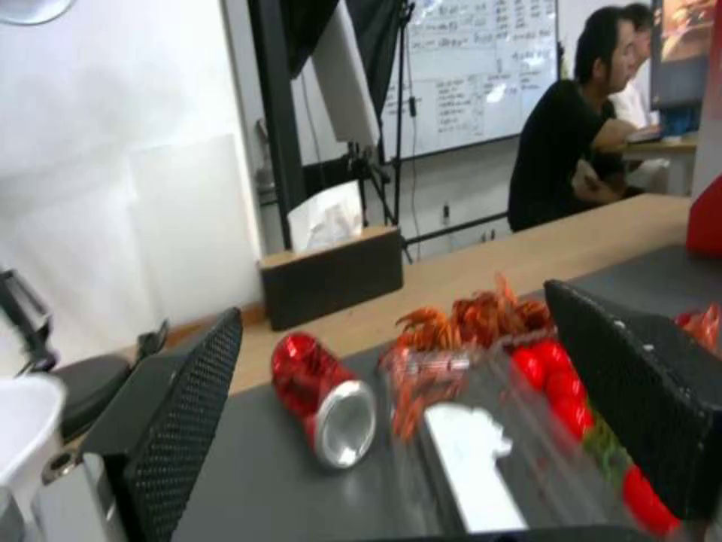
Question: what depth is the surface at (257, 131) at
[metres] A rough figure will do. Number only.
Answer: 2.5

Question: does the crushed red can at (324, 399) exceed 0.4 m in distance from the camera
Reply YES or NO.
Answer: NO

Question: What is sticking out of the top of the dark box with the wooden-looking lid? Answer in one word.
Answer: Tissue

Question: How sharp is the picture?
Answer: Somewhat blurry and soft

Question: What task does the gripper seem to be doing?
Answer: It seems to be reaching toward items on a table, perhaps to pick up the red can.

